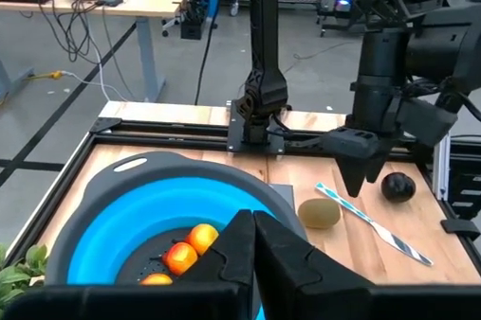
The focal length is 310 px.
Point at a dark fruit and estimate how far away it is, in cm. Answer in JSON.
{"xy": [397, 184], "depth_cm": 56.5}
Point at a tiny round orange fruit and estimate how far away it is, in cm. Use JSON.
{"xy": [202, 236], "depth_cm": 30.9}
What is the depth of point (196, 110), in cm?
80.2
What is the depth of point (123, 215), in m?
0.293
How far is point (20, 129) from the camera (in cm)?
214.4
